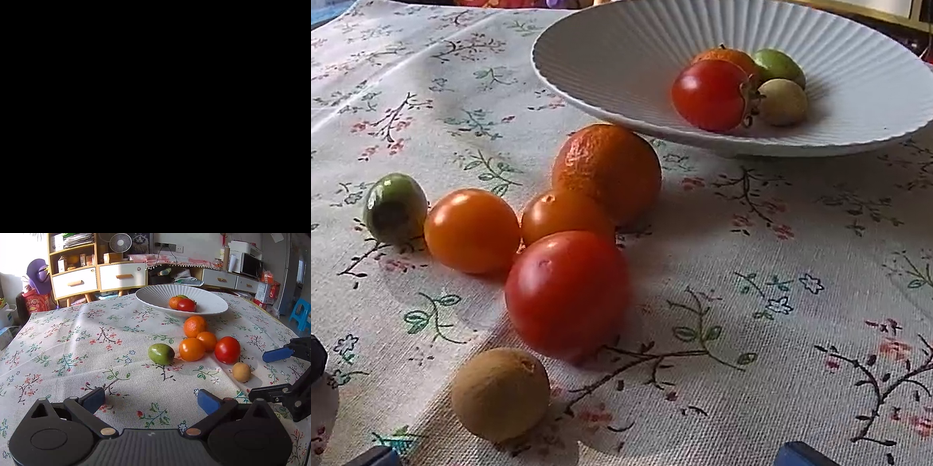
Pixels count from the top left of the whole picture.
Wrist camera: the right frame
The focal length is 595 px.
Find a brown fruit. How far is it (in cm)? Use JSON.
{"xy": [501, 382], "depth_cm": 15.6}
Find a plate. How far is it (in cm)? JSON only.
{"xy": [592, 50], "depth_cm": 30.0}
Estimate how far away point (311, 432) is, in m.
0.169
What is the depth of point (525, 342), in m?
0.179
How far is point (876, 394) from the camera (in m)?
0.163
